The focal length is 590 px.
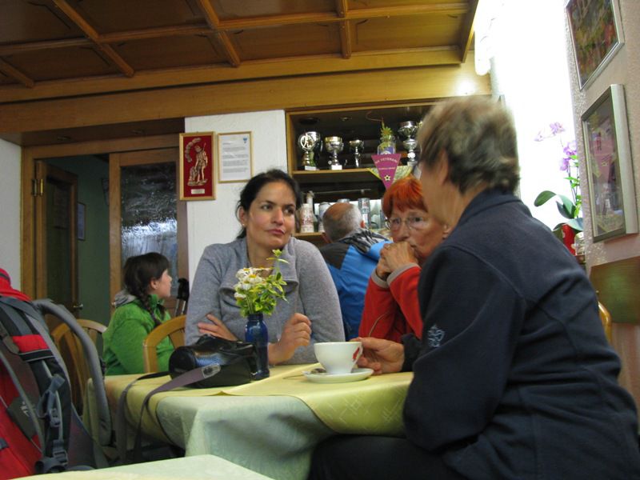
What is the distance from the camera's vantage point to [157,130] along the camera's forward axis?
475 cm

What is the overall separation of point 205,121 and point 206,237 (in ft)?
2.92

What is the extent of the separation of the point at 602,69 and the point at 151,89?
3.33m

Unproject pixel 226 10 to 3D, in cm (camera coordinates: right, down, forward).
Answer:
(-57, -139, 359)

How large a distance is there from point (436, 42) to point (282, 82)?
1.15 metres

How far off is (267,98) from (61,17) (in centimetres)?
148

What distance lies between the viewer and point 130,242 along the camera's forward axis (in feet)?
16.0

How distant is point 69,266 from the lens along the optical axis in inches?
209

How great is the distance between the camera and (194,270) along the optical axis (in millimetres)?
4312

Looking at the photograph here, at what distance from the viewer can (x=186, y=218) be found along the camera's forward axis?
4.78 metres

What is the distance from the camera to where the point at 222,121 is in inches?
177

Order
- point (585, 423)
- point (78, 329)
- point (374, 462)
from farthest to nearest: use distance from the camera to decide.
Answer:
point (78, 329)
point (374, 462)
point (585, 423)

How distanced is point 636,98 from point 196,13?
104 inches

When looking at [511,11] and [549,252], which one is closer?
[549,252]

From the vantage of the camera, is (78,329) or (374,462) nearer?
(374,462)

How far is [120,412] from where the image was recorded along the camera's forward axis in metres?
1.41

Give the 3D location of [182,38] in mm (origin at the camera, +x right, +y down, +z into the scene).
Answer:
(-924, -1348, 3959)

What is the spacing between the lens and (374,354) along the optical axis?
132 cm

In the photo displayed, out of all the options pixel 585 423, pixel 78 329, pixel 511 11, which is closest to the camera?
pixel 585 423

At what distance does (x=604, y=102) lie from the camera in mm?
2059

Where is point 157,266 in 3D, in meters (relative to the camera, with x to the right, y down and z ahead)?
(-0.84, 0.14, 3.04)

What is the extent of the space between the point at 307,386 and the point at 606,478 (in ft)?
1.76
